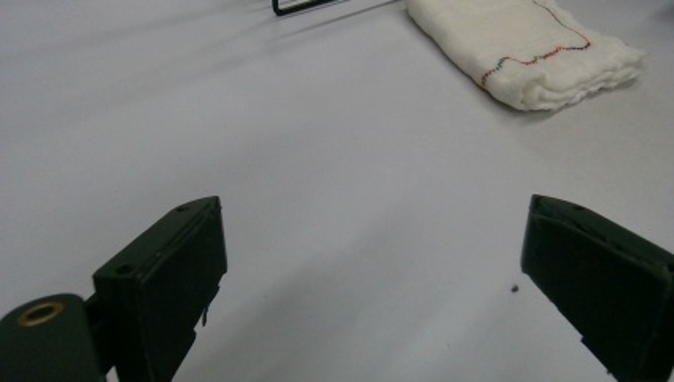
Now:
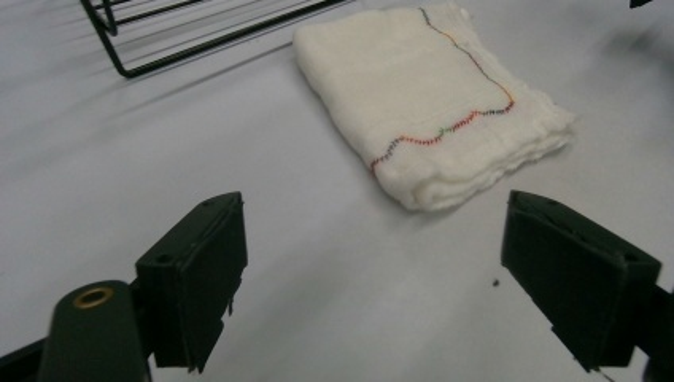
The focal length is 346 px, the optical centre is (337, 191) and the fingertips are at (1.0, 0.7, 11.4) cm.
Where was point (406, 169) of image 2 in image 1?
[515, 76]
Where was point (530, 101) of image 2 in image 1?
[604, 42]
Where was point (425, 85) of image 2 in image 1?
[516, 26]
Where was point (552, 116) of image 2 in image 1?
[625, 53]
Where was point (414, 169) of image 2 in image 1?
[522, 75]
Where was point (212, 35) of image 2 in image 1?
out of view
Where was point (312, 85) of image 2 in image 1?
[422, 27]
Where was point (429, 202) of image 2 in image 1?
[536, 100]
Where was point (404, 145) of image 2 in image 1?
[509, 62]
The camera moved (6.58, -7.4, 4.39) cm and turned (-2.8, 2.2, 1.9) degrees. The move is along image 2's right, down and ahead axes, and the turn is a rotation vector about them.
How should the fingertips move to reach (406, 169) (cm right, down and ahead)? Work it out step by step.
In image 1: (515, 76)
Lens distortion: small
Without the rotation = (515, 76) rotated by (2.8, -2.2, -1.9) degrees = (497, 54)
Shift in y = 54 - 169 = -115 px
Pixels from centre = 54 - 191 = -137 px
Depth = (focal length · move down - pixels from centre · move ahead) / shift = (346 · (-7.4) - (-137) · 4.39) / (-115) = (-2560.4 - (-601.43)) / (-115) = -1958.97 / (-115) = 17.0 cm
Right of the camera = (x - centre x) · depth / focal length = (406 - 337) · 17.0 / 346 = 3.4 cm
Down from the camera = (y - centre y) · depth / focal length = (169 - 191) · 17.0 / 346 = -1.1 cm
Offset = (right, down, depth) - fingertips = (3.4, -1.1, 17.0) - (1.0, 0.7, 11.4) = (2.4, -1.8, 5.6) cm
If I closed now, would that point be between the fingertips? no
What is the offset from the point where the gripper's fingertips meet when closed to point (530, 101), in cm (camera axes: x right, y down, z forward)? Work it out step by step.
In image 1: (604, 42)
Lens distortion: small
Without the rotation = (604, 42) rotated by (2.8, -2.2, -1.9) degrees = (584, 17)
Shift in y = 17 - 101 = -84 px
Pixels from centre = 17 - 191 = -174 px
Depth = (focal length · move down - pixels from centre · move ahead) / shift = (346 · (-7.4) - (-174) · 4.39) / (-84) = (-2560.4 - (-763.86)) / (-84) = -1796.54 / (-84) = 21.4 cm
Right of the camera = (x - centre x) · depth / focal length = (530 - 337) · 21.4 / 346 = 11.9 cm
Down from the camera = (y - centre y) · depth / focal length = (101 - 191) · 21.4 / 346 = -5.6 cm
Offset = (right, down, depth) - fingertips = (11.9, -5.6, 21.4) - (1.0, 0.7, 11.4) = (10.9, -6.3, 10.0) cm
If I closed now, would that point be between the fingertips? no
